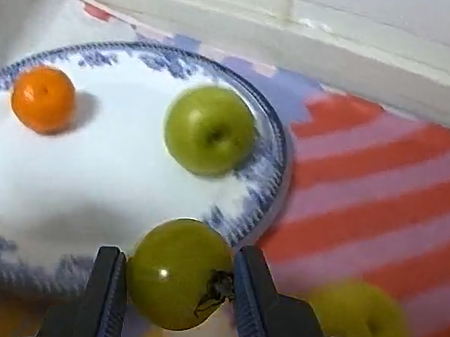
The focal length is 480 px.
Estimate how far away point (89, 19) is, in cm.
38.7
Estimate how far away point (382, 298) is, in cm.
16.3
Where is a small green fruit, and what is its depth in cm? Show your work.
Pixel: (179, 273)
Opposite edges: (139, 310), (221, 236)
Span in the image = √((221 − 139)² + (310 − 236)²) = 110 px
Actual span ≈ 2.9 cm
Distance = focal length × actual span ÷ span in the image = 480 × 2.9 ÷ 110 = 12.7 cm
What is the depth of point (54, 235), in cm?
23.6
